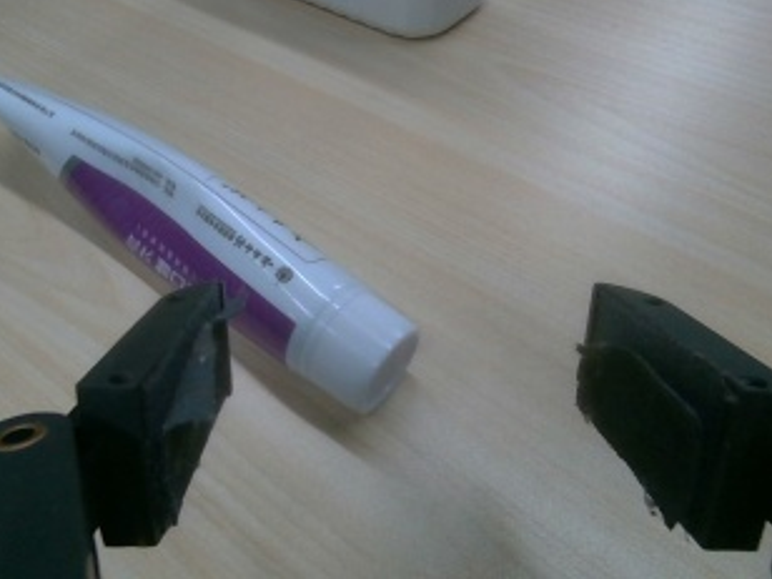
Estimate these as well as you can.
A hand sweeping in sideways from the right side of the frame would come level with which one first, the tube located at column 189, row 221 or the cap located at column 354, row 359?

The cap

If the cap located at column 354, row 359 and the tube located at column 189, row 221 got mixed up and traded places, where would the cap located at column 354, row 359 sit relative to the tube located at column 189, row 221 afterward, right or left?

Left

Sliding a ruler held flat across the picture from its top edge downward, which of the cap located at column 354, row 359 or the tube located at column 189, row 221 does the ruler reach first?

The tube

